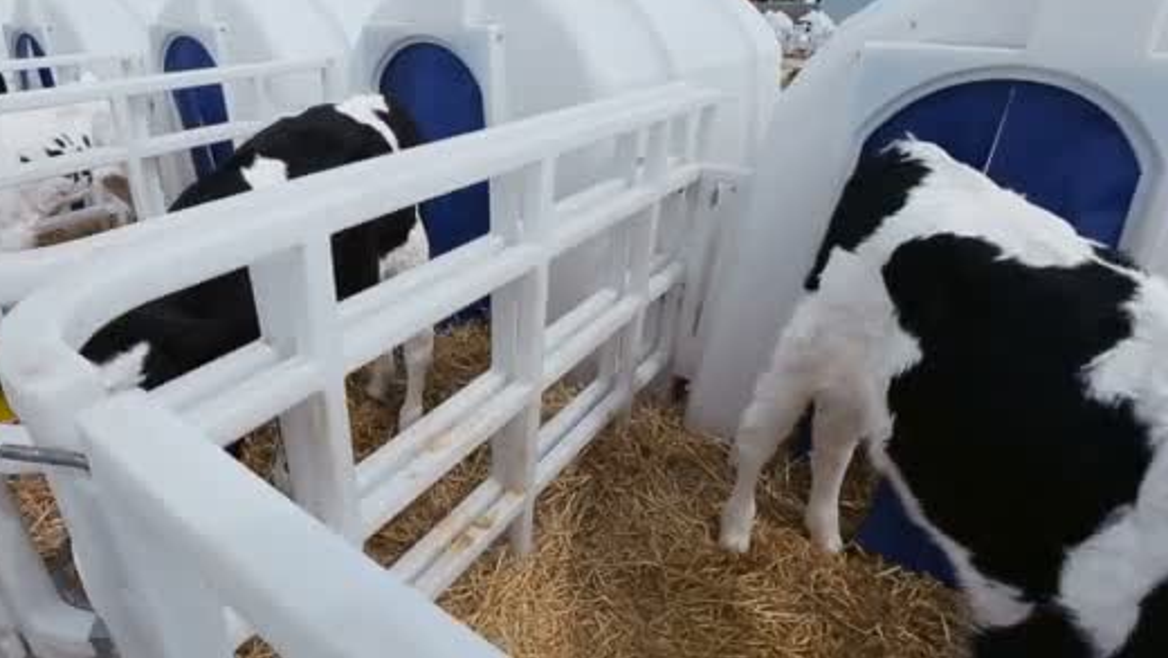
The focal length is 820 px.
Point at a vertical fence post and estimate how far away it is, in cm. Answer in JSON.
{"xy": [524, 333], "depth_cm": 175.3}
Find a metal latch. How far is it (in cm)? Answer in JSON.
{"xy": [43, 457], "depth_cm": 84.4}
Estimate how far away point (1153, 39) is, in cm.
171.6
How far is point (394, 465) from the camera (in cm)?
156.4
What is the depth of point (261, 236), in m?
1.098
